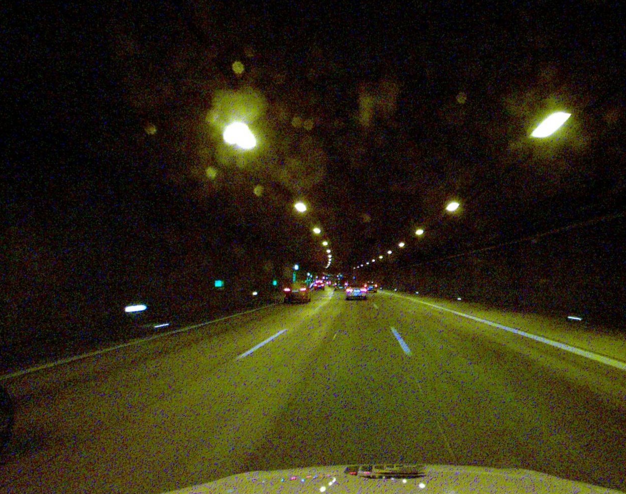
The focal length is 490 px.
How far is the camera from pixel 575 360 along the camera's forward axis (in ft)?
27.4

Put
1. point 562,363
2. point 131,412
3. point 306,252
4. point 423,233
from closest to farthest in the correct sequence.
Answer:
1. point 131,412
2. point 562,363
3. point 423,233
4. point 306,252

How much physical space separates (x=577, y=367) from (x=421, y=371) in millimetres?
2608

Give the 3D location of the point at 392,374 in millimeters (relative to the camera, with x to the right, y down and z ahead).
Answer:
(1292, 2024, 7689)

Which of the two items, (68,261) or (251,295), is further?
(251,295)

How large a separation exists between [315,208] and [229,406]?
19111 mm

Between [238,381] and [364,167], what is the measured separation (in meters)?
9.29

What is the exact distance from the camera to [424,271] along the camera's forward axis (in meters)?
57.0

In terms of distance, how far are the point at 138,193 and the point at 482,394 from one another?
48.1 feet

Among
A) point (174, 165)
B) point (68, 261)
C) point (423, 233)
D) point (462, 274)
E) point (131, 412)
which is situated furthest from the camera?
point (462, 274)

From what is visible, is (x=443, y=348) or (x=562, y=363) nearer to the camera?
(x=562, y=363)

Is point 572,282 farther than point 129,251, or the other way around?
point 572,282

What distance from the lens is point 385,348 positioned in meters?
10.8

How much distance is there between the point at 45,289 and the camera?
42.1ft

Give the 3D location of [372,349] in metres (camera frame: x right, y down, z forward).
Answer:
(1.32, 2.22, 10.53)

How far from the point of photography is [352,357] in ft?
31.5

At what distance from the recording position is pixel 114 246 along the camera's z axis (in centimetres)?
1619

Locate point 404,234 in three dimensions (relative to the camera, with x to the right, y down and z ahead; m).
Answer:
(6.85, -0.94, 35.98)

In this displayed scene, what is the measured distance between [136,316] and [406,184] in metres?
10.4

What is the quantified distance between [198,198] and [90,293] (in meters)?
8.07

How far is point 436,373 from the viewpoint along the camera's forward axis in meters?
7.66

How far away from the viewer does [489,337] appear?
12017 millimetres

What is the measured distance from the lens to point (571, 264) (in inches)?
728
